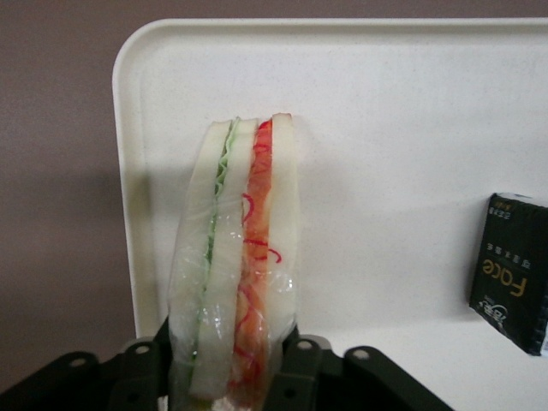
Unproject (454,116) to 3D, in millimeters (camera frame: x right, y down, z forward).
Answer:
(101, -53, 187)

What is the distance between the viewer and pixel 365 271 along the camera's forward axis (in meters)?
0.206

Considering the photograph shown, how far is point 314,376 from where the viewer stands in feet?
0.310

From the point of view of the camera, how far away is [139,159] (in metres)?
0.194

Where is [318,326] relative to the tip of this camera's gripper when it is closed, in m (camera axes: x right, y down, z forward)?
(0.040, 0.023, 0.051)

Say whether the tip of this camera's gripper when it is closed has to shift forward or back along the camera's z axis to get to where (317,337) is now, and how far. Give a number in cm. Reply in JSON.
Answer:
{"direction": "back", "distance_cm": 2.5}

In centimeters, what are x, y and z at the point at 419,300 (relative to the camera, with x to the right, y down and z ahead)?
(9.0, 5.7, 20.9)

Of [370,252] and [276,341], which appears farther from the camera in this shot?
[370,252]

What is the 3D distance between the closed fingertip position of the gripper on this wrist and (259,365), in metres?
0.053

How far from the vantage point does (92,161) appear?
0.197m

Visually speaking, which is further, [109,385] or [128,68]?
[128,68]

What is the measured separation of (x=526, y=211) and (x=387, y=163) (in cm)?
7.1

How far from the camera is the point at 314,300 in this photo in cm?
21.1

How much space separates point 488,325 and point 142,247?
0.738 ft

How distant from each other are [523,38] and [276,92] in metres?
0.135

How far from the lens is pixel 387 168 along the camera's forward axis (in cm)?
19.3

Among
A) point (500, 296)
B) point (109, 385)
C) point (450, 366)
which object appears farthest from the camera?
point (450, 366)

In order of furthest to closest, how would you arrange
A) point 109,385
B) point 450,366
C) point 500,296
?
point 450,366 > point 500,296 > point 109,385

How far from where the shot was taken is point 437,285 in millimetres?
207

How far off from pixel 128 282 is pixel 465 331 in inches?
8.63

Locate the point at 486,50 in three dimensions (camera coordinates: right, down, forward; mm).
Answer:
(115, -86, 180)

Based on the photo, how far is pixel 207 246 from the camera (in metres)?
0.124

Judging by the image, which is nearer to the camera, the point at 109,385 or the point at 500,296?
the point at 109,385

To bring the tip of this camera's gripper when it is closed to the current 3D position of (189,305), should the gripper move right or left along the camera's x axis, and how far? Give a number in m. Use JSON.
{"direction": "left", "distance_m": 0.018}

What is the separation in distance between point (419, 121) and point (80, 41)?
7.69 inches

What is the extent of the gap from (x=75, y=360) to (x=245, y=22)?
0.559 feet

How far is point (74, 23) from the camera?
0.182 metres
